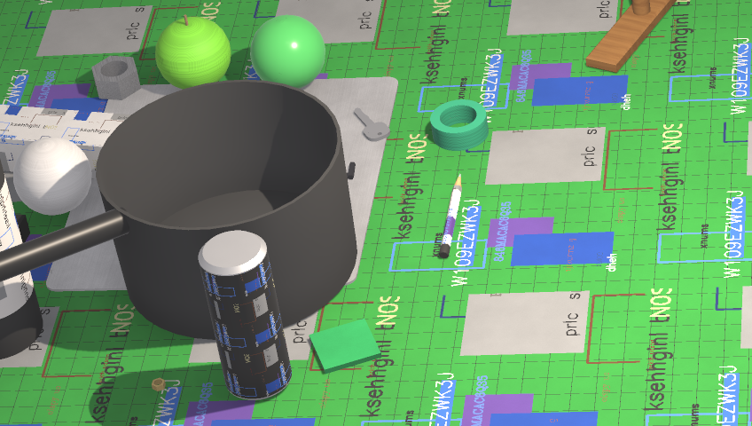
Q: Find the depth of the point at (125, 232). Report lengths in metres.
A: About 2.39 metres.
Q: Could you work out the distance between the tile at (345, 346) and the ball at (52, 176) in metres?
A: About 0.32 metres.
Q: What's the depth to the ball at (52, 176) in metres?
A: About 2.54 metres.
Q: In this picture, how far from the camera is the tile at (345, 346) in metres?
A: About 2.39 metres.
